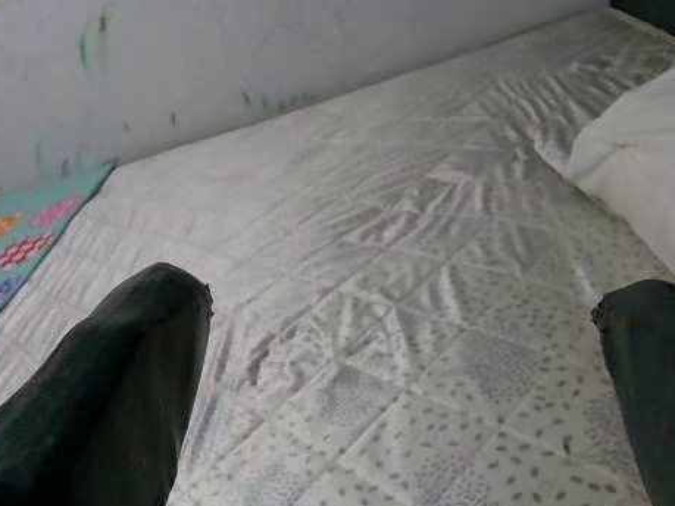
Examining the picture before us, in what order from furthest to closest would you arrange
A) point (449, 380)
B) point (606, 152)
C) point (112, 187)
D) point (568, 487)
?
point (112, 187) → point (606, 152) → point (449, 380) → point (568, 487)

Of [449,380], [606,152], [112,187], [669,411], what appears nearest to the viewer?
[669,411]

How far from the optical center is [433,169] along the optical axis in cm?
91.4

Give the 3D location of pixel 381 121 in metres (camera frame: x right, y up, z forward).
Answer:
(0.084, 0.249, 1.149)

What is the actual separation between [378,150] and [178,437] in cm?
97.6

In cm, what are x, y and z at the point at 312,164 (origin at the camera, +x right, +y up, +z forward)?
(-4.4, 15.8, 108.4)

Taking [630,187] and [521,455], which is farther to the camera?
[630,187]

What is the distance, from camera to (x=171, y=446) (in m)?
0.09

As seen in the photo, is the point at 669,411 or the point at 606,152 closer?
the point at 669,411

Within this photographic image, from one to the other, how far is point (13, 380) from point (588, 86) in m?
0.96

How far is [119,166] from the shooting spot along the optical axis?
1477 millimetres

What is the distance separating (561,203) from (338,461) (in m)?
0.42

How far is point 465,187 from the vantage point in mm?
834

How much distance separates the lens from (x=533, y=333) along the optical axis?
55.8 centimetres

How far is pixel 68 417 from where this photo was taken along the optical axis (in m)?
0.06

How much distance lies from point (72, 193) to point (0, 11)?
0.41 m

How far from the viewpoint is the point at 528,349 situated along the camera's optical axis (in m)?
0.54

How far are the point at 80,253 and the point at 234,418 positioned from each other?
63.3cm

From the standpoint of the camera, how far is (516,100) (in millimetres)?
1022

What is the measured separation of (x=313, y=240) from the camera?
0.84 m

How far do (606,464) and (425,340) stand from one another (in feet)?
0.70

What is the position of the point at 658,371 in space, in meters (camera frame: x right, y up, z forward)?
(0.045, -0.017, 0.083)
